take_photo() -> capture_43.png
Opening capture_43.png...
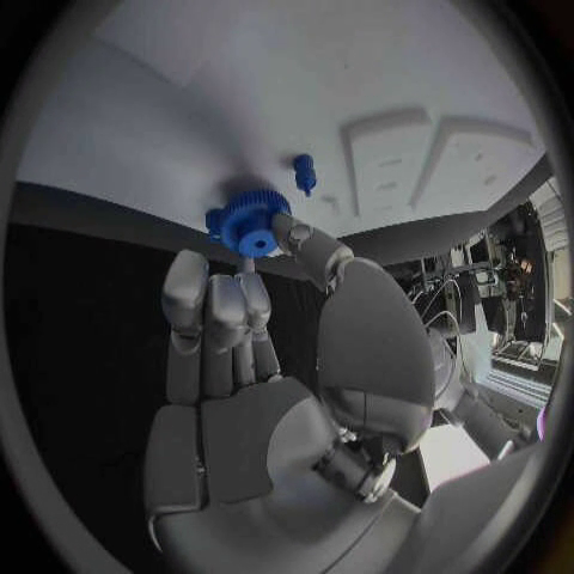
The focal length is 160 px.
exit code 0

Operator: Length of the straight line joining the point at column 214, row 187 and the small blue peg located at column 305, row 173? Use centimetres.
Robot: 6.9 centimeters.
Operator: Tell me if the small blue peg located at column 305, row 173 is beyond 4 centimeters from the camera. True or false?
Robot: True.
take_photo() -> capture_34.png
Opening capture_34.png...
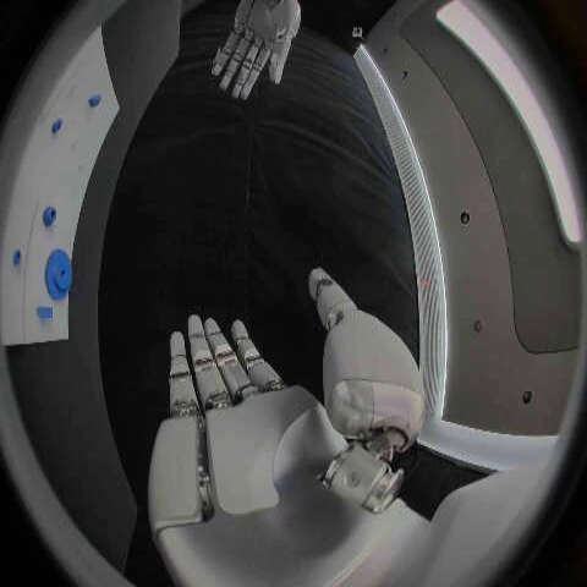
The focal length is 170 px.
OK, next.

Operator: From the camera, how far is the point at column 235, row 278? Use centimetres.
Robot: 60.7 centimeters.
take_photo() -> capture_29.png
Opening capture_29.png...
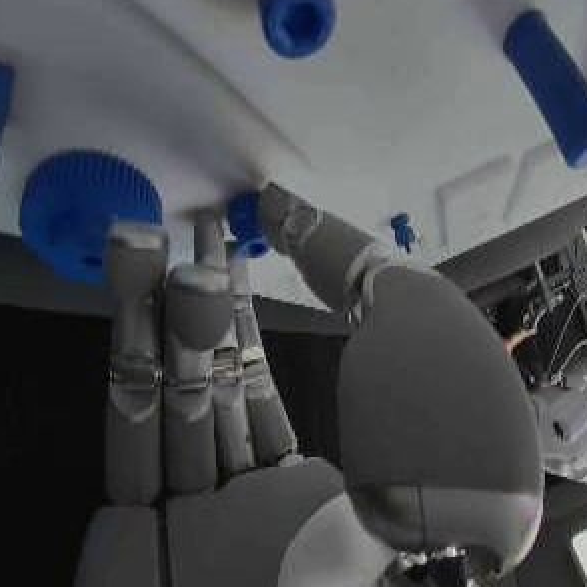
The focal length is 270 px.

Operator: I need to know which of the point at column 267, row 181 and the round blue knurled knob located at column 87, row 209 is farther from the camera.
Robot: The point at column 267, row 181.
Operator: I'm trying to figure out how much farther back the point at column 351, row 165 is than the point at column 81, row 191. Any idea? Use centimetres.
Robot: 4.0 centimeters.
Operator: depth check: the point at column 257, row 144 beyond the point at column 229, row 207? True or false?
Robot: False.
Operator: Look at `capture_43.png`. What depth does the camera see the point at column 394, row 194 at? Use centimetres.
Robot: 12.0 centimeters.
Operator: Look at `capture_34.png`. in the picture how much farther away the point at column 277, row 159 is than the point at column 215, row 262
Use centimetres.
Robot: 12.9 centimeters.
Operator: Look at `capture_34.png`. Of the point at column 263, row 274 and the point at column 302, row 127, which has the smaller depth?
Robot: The point at column 263, row 274.
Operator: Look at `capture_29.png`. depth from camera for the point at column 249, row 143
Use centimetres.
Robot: 9.7 centimeters.
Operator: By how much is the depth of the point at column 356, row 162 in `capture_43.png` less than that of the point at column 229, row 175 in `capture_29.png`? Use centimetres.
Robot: 2.3 centimeters.
